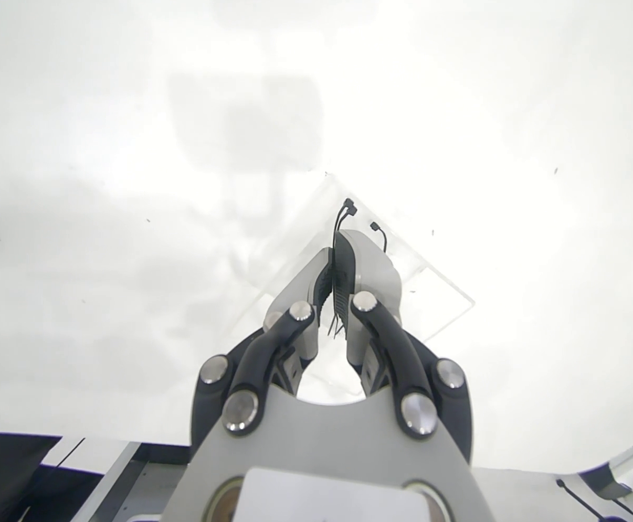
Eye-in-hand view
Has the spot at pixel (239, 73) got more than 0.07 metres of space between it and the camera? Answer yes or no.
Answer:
yes
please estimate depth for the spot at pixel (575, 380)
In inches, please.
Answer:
Roughly 9.0 inches from the viewpoint.
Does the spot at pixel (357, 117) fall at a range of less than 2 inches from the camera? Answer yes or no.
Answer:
no
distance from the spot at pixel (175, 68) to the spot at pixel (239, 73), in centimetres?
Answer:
Around 2.6 centimetres, point to point.
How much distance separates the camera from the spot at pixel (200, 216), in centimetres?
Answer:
I'd estimate 13.2 centimetres.
